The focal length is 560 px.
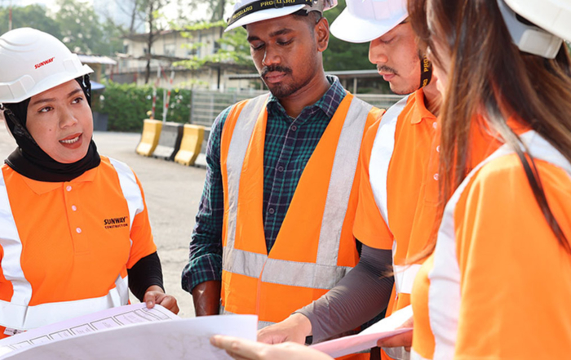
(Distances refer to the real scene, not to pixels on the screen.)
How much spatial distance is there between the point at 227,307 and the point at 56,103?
1.15 m

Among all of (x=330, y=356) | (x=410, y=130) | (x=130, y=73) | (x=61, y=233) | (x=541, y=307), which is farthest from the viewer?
(x=130, y=73)

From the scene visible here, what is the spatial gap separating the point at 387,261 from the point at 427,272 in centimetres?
87

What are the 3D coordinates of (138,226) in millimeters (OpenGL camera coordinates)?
(-680, -215, -2580)

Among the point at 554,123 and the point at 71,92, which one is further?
the point at 71,92

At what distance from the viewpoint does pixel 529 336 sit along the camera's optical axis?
866mm

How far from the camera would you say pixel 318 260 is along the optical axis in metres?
2.29

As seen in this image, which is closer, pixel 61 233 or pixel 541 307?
pixel 541 307

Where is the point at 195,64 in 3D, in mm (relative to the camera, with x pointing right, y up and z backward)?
(-5336, 6809, -33094)

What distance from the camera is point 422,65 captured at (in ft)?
6.49

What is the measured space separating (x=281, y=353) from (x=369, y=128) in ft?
3.86

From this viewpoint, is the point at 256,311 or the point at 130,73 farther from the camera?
the point at 130,73

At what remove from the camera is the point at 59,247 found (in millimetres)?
2260

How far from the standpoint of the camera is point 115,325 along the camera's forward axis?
1882 millimetres

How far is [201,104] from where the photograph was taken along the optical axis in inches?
786

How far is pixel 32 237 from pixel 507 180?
1914 millimetres

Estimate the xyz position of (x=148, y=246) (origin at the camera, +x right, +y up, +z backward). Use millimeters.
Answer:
(-641, -312, -2607)

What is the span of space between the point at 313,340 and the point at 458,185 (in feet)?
3.06

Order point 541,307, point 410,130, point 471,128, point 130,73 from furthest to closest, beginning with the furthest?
point 130,73
point 410,130
point 471,128
point 541,307

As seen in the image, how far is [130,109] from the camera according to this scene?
3278 centimetres

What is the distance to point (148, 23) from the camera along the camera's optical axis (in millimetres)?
42969

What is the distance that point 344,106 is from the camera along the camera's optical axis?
2.49 metres

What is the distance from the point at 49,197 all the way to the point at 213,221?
0.72m
